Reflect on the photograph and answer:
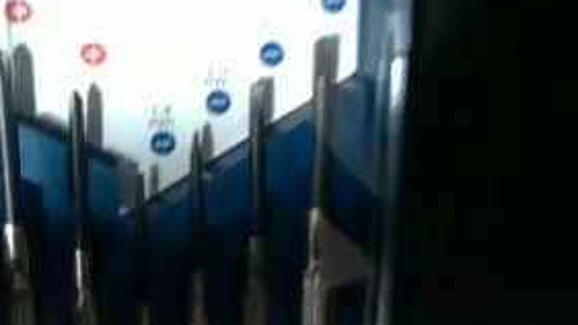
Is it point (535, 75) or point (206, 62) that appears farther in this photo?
point (535, 75)

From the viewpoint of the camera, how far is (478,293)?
139mm

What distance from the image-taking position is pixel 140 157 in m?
0.111

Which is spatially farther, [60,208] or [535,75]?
[535,75]

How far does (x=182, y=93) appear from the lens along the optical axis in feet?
0.361

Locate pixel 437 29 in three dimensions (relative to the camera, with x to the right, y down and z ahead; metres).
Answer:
(0.026, -0.023, 0.123)

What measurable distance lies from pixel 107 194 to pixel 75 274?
1.5 centimetres

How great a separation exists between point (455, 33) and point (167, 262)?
6.5 centimetres

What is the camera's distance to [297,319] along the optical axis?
12.7 cm

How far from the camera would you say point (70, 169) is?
0.108 metres

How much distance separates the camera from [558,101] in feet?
0.439

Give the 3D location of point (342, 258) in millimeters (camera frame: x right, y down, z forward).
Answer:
(9, 18, 127)

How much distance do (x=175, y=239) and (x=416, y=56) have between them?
0.175 ft

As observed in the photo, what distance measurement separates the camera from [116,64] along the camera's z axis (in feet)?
0.348

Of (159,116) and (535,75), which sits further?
(535,75)

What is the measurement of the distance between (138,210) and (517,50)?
0.075 meters

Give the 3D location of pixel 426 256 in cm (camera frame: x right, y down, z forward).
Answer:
(2.6, 1.8, 13.4)

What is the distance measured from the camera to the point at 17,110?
0.339ft

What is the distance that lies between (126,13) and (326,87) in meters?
0.036

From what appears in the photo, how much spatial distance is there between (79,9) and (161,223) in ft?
0.127

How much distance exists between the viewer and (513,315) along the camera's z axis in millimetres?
143
